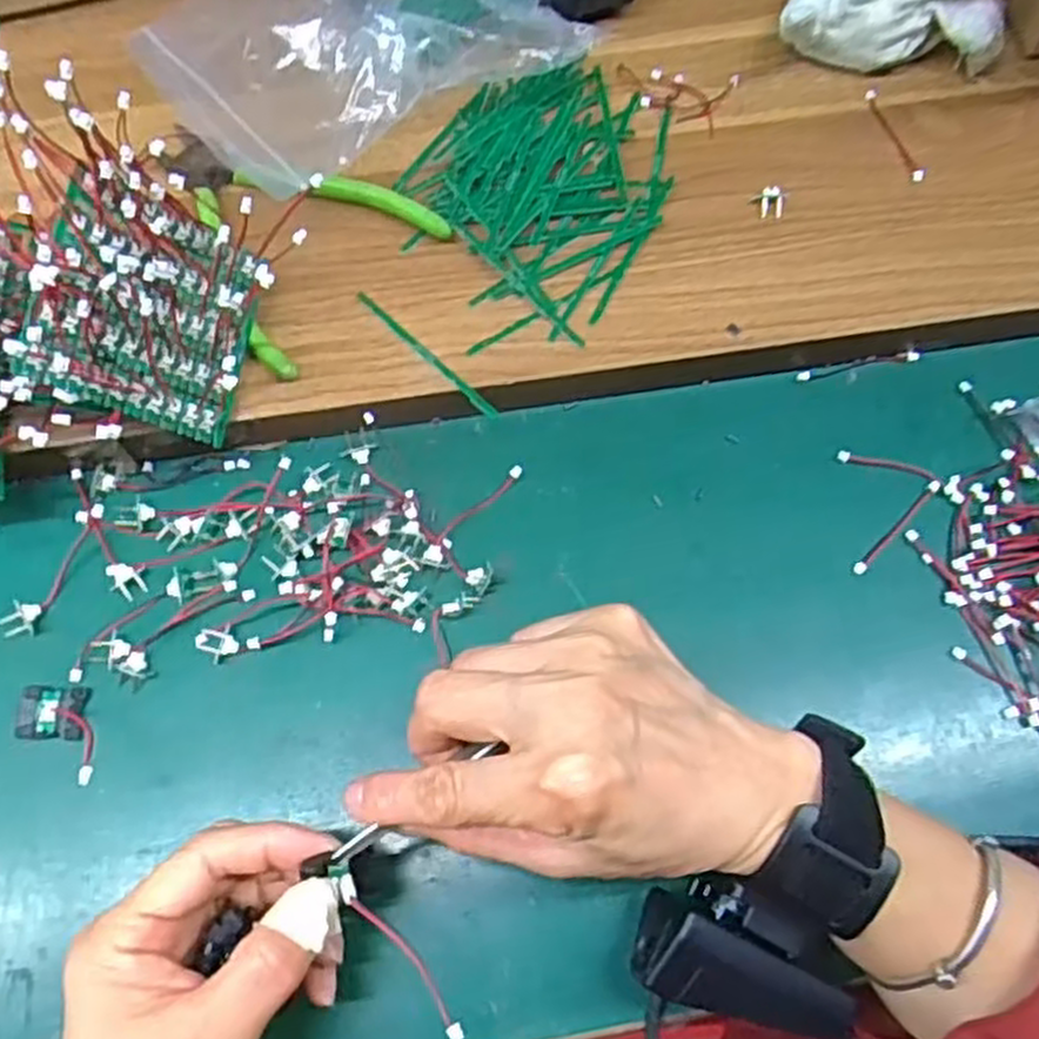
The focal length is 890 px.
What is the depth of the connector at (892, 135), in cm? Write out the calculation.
Edges: (868, 90), (921, 182)
Physical size ≈ 5.1 cm
Apparent size = √((921 - 868)² + (182 - 90)²) = 106 px
Depth = focal length · physical size / apparent size = 890 · 5.1 / 106 = 42.8 cm
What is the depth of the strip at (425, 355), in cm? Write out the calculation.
Edges: (360, 292), (493, 416)
Physical size ≈ 8.0 cm
Apparent size = √((493 - 360)² + (416 - 292)²) = 182 px
Depth = focal length · physical size / apparent size = 890 · 8.0 / 182 = 39.1 cm
